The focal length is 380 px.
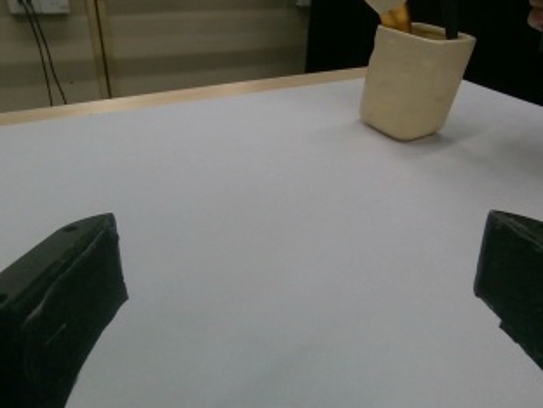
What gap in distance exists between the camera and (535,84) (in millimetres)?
817

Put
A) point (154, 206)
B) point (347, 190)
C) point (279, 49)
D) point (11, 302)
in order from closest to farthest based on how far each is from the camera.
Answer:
point (11, 302), point (154, 206), point (347, 190), point (279, 49)

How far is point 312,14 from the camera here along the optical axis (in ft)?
4.48

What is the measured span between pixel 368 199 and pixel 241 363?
18.6cm

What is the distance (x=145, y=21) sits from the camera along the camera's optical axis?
1.39m

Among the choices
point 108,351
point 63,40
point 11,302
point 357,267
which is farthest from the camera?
point 63,40

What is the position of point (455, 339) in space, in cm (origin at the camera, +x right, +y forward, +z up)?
(10.4, 21.5, -7.6)

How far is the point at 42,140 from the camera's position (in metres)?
0.35

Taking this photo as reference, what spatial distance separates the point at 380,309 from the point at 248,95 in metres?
0.36

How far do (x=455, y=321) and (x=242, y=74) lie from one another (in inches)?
65.72

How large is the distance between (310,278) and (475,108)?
43.8cm

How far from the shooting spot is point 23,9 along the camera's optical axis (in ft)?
3.77

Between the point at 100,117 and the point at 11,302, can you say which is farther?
the point at 100,117

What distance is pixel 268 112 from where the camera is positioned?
0.46m

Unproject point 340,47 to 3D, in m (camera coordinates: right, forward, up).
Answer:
(0.232, 1.282, 0.528)

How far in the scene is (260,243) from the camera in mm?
265

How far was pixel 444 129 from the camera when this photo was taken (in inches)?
18.43

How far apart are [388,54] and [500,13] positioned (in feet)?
2.13

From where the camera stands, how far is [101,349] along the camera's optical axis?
0.614 ft

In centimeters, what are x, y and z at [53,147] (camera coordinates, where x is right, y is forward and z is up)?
(-20.4, 34.4, 5.3)

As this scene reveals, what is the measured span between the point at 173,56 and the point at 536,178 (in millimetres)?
1439

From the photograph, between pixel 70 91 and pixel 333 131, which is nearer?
pixel 333 131

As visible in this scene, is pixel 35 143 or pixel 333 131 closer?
pixel 35 143
